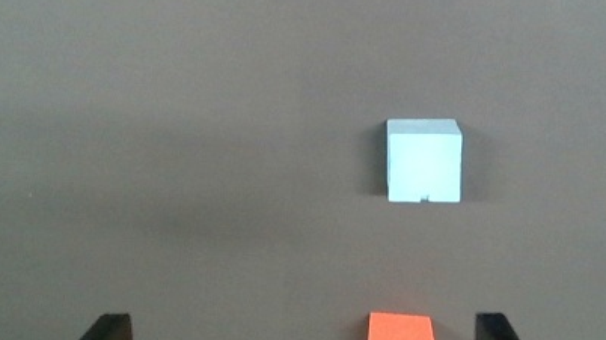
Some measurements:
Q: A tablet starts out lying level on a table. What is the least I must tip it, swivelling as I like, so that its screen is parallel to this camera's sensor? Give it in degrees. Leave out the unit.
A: 18
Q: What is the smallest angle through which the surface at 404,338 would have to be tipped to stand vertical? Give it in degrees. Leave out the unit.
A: 2
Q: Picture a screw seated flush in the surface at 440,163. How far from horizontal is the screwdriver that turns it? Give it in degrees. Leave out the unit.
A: 87
